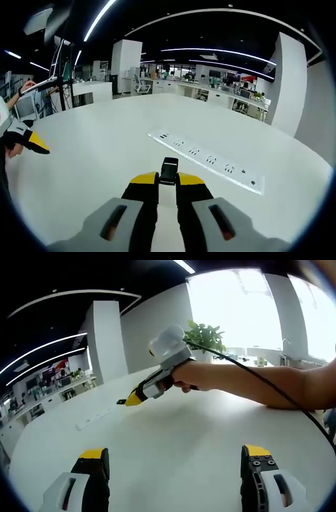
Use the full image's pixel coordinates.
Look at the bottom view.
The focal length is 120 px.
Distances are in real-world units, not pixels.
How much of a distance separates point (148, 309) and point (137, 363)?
1541 millimetres

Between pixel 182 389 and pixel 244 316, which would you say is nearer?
pixel 182 389

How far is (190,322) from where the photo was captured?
85.3 centimetres

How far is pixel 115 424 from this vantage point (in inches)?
10.21

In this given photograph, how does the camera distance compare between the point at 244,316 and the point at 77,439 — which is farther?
the point at 244,316

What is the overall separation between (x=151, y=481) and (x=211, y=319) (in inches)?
97.74

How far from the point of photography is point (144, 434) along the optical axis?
214mm

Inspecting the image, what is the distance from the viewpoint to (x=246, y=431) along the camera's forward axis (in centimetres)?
16.5

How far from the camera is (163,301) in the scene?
7.402 feet

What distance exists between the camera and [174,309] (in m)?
2.20

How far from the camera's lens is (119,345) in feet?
7.99

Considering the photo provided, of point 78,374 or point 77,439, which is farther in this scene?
point 78,374

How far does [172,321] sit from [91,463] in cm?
269.6

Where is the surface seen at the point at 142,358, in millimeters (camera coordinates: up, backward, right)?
(734, -3096, -701)

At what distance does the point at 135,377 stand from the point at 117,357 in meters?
1.96

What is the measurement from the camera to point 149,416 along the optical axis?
0.28 meters

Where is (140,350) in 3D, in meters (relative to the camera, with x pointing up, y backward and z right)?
(0.970, -3.026, -0.727)
